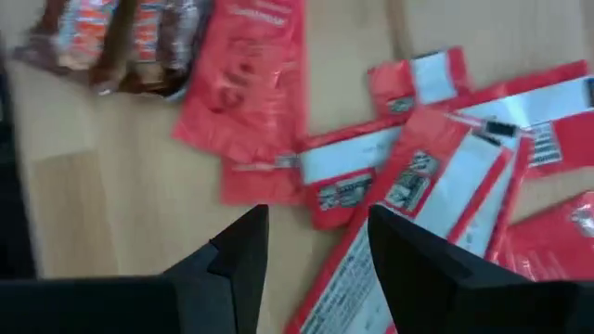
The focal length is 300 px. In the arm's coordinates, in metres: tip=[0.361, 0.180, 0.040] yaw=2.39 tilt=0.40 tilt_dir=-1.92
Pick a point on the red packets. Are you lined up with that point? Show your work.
Red packets: pixel (418, 176)
Going straight down, the gripper lands at: (332, 205)
Error right in the image ≈ 0.042 m
Error up in the image ≈ 0.016 m
Image right, in the arm's axes = (cos(yaw), sin(yaw)) = (cos(2.39), sin(2.39)) = (-0.731, 0.683)
Image up, in the arm's axes = (-sin(yaw), cos(yaw)) = (-0.683, -0.731)
Move = error right × image right + error up × image up = 0.042 × (-0.731, 0.683) + 0.016 × (-0.683, -0.731) = (-0.042, 0.017) m
Target = tip + move = (0.361, 0.180) + (-0.042, 0.017) = (0.319, 0.197) m
Distance to move = √((-0.042)² + 0.017²) = 0.045 m
Lined up (within 0.02 m)? 0.045 ≥ 0.02, so no
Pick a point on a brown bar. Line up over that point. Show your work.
Brown bar: pixel (122, 42)
Going straight down, the gripper lands at: (332, 205)
Error right in the image ≈ -0.104 m
Error up in the image ≈ 0.082 m
Image right, in the arm's axes = (cos(yaw), sin(yaw)) = (cos(2.39), sin(2.39)) = (-0.731, 0.683)
Image up, in the arm's axes = (-sin(yaw), cos(yaw)) = (-0.683, -0.731)
Move = error right × image right + error up × image up = -0.104 × (-0.731, 0.683) + 0.082 × (-0.683, -0.731) = (0.020, -0.131) m
Target = tip + move = (0.361, 0.180) + (0.020, -0.131) = (0.381, 0.049) m
Distance to move = √(0.020² + (-0.131)²) = 0.133 m
Already lined up (within 0.02 m)? 0.133 ≥ 0.02, so no
